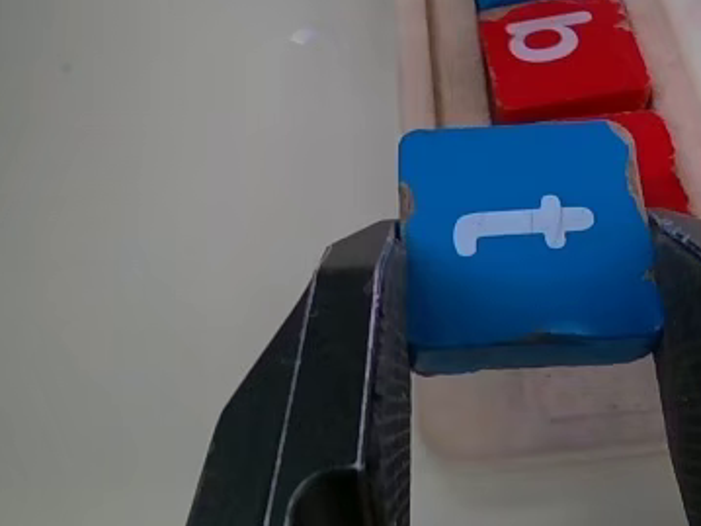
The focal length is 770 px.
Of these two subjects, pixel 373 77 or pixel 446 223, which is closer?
pixel 446 223

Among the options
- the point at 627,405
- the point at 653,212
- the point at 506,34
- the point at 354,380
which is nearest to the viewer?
the point at 354,380

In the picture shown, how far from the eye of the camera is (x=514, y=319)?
88mm

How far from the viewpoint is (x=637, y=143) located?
133 mm

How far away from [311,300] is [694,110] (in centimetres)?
10.4

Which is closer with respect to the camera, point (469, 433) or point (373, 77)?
point (469, 433)

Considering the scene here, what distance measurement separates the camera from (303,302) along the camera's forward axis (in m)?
0.079

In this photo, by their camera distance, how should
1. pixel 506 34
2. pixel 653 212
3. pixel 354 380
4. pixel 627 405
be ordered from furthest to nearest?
pixel 506 34 > pixel 627 405 > pixel 653 212 > pixel 354 380

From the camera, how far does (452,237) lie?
0.094 meters

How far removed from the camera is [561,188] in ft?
0.309

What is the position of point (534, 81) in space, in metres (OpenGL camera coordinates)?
(0.036, 0.036, -0.147)

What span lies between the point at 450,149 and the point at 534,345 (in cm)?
2.9

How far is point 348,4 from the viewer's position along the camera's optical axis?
183 millimetres

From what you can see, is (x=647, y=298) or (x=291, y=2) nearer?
(x=647, y=298)

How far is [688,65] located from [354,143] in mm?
73

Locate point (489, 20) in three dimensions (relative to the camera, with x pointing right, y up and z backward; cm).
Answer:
(2.9, 5.1, -15.8)

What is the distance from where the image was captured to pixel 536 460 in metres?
0.119

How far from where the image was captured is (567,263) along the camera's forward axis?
8.9 cm

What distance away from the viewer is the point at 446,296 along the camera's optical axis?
0.091 metres

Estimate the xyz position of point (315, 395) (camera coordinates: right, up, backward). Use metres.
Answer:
(-0.003, -0.011, -0.066)

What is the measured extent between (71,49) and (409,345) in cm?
14.5

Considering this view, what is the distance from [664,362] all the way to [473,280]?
0.024m
